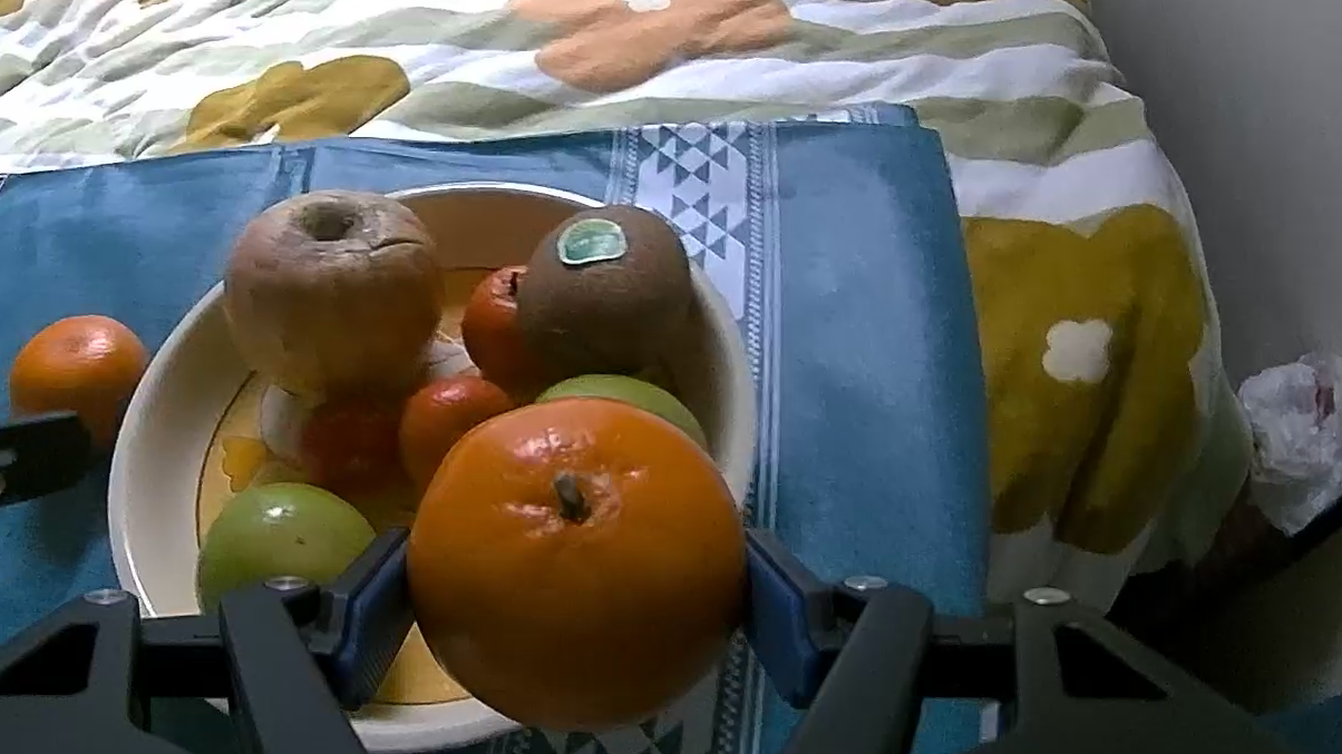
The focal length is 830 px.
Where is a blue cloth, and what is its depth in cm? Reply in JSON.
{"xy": [827, 233], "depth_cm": 31.3}
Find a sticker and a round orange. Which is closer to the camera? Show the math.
Sticker: pixel (592, 237), depth ≈ 24.0 cm
Round orange: pixel (573, 539), depth ≈ 11.0 cm
Depths: 11.0 < 24.0
Answer: round orange
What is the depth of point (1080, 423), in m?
0.459
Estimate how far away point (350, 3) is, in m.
0.923
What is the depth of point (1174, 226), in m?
0.503
